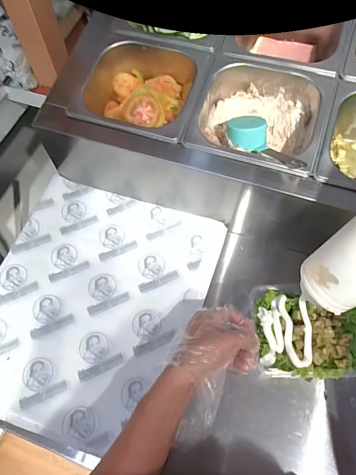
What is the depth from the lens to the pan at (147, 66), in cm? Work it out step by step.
Edge pixels: (90, 69), (197, 97)
Real size across the line of sight ≈ 16.9 cm
Apparent size = sqrt((197 - 90)^2 + (97 - 69)^2) = 111 px
Focal length ≈ 350 px
Distance from the camera = focal length * real size / apparent size = 350 * 16.9 / 111 = 53.3 cm
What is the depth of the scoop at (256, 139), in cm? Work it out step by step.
Edge pixels: (226, 134), (306, 164)
Real size across the line of sight ≈ 11.5 cm
Apparent size = sqrt((306 - 226)^2 + (164 - 134)^2) = 85 px
Distance from the camera = focal length * real size / apparent size = 350 * 11.5 / 85 = 47.4 cm
